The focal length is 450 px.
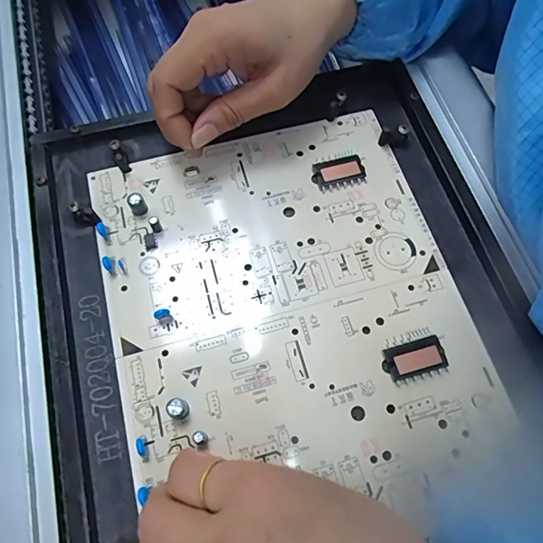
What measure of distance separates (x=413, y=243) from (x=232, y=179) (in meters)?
0.127

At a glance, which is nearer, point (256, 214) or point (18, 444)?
point (18, 444)

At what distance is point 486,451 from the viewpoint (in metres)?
0.238

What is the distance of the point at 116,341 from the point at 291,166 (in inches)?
6.38

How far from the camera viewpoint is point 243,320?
267 mm

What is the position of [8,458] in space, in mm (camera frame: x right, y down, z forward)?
(-136, 96, 231)

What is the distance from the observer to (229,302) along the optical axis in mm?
271

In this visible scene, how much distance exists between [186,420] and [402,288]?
0.487 ft

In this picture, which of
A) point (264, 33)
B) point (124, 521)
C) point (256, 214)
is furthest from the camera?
point (256, 214)

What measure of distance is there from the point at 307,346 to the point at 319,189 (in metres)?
0.108

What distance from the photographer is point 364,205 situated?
0.977 ft

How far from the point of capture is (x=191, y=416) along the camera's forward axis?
0.246m

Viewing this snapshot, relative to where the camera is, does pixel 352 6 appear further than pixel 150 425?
Yes

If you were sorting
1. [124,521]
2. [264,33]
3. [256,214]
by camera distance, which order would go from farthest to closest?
[256,214], [264,33], [124,521]

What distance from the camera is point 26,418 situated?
9.28 inches

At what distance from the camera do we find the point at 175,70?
25.5 centimetres

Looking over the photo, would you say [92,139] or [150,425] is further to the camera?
[92,139]

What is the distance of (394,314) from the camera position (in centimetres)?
26.9

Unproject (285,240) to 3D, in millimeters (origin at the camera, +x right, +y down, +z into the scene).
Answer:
(9, -20, 287)

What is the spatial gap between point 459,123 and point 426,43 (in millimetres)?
65

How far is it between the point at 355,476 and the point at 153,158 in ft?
0.782

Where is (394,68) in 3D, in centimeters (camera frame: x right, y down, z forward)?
(9.0, -14.9, 32.8)

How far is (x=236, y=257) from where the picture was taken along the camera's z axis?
28.3 centimetres
